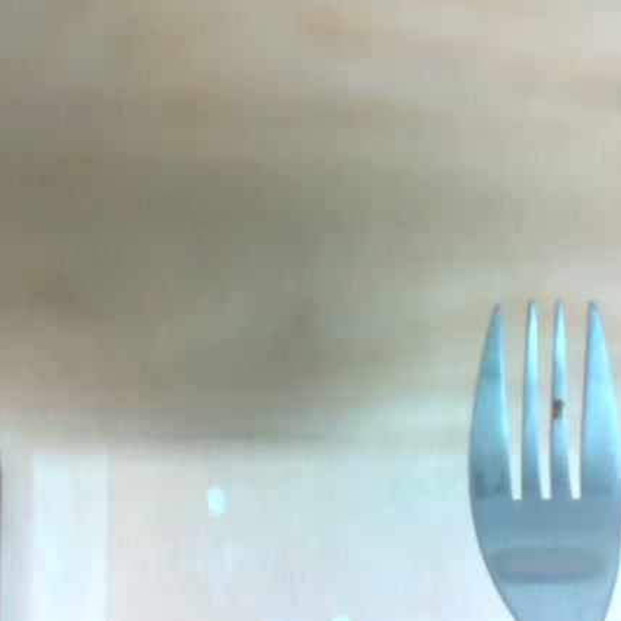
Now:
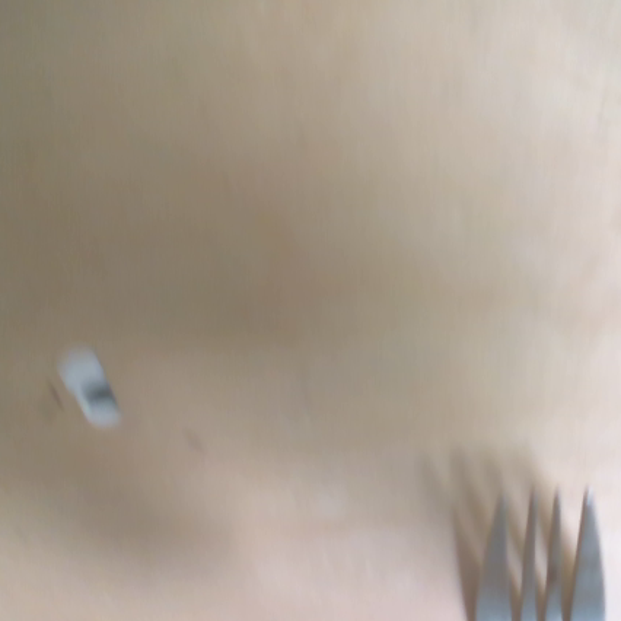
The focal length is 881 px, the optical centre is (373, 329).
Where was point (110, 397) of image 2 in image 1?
out of view
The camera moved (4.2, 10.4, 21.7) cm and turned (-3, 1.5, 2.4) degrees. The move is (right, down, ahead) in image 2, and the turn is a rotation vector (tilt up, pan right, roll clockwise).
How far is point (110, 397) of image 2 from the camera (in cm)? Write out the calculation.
Match in image 1: out of view, so can't triangulate
Depth by eye: about 18.3 cm
